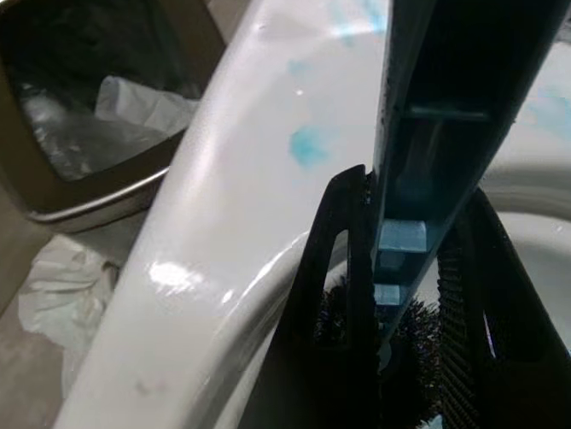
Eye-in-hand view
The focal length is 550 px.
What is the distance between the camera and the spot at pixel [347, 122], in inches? 9.3 inches
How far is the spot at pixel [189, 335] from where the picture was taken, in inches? 8.6 inches
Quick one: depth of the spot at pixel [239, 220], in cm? 23.0 centimetres
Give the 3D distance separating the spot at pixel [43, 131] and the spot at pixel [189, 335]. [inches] 10.4 inches
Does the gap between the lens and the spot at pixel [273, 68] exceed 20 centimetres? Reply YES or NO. YES
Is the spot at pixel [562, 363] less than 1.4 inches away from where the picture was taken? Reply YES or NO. NO
